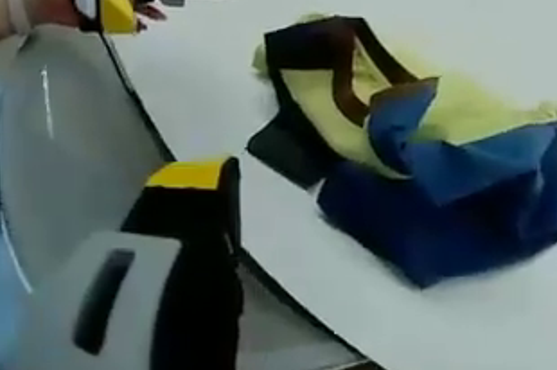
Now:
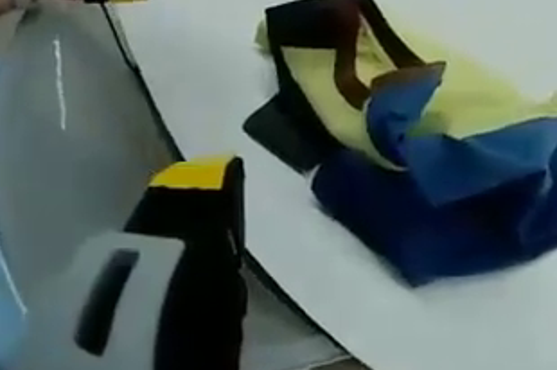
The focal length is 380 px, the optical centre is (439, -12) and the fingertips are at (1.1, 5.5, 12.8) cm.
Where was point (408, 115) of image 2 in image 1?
[407, 126]
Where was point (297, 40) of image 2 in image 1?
[294, 63]
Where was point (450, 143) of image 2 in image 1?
[448, 149]
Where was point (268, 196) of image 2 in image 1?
[275, 211]
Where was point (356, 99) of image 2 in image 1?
[356, 116]
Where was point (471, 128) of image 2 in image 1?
[467, 136]
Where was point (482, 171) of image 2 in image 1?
[479, 172]
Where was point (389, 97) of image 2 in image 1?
[387, 112]
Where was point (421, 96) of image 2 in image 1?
[417, 108]
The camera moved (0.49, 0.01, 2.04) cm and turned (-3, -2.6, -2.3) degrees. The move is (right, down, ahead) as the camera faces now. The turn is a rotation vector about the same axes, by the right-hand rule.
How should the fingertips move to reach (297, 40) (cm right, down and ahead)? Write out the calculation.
Match in image 1: (294, 63)
Lens distortion: too large to triangulate
Depth ≈ 30.4 cm
Right of the camera ≈ -12.1 cm
Down from the camera ≈ 4.4 cm
Offset = (right, down, depth) - fingertips = (-12.1, 4.4, 30.4) - (1.1, 5.5, 12.8) = (-13.2, -1.1, 17.6) cm
Is that point where the fingertips would close? no
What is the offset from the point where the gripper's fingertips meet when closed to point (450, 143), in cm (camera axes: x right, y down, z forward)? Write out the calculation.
Match in image 1: (448, 149)
Lens distortion: small
With the camera's turn undone = (448, 149) rotated by (3, 2.6, 2.3) degrees = (459, 127)
Parallax in y = 127 - 143 = -16 px
Pixels from centre = 127 - (-12) = 139 px
Depth = (focal length · move down - pixels from centre · move ahead) / parallax = (380 · 0.01 - 139 · 2.04) / (-16) = (3.8 - 283.56) / (-16) = -279.76 / (-16) = 17.5 cm
Right of the camera ≈ 0.5 cm
Down from the camera ≈ 7.6 cm
Offset = (right, down, depth) - fingertips = (0.5, 7.6, 17.5) - (1.1, 5.5, 12.8) = (-0.6, 2.1, 4.7) cm
Is that point where the fingertips would close? no
